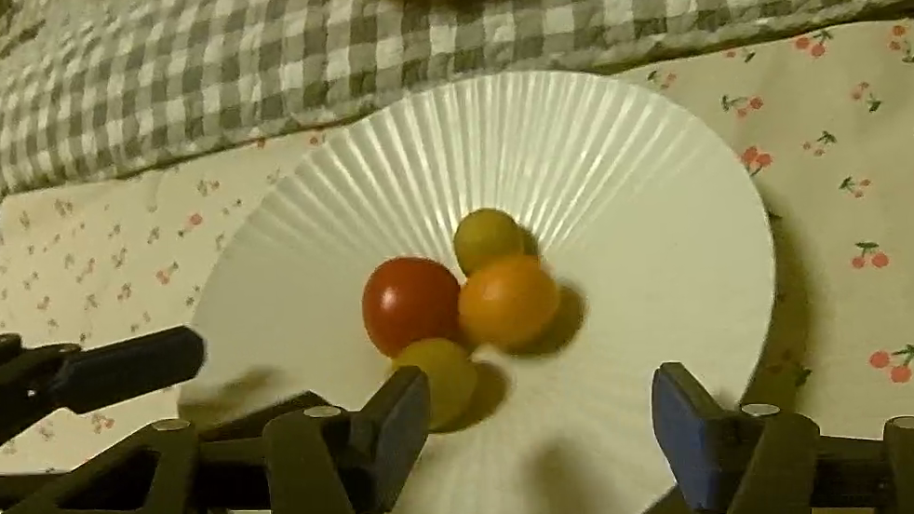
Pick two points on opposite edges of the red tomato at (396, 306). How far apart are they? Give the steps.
Actual span ≈ 3.5 cm
Edge pixels: (363, 315), (459, 290)
Span in the image = √((459 - 363)² + (315 - 290)²) = 99 px
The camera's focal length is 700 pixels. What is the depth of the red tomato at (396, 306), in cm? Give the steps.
Distance from the camera = focal length × actual span / span in the image = 700 × 3.5 / 99 = 24.7 cm
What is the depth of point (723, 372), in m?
0.180
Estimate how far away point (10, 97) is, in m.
0.453
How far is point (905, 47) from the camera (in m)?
0.273
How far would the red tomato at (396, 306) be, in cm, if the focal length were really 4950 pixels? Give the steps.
Distance from the camera = focal length × actual span / span in the image = 4950 × 3.5 / 99 = 175.0 cm
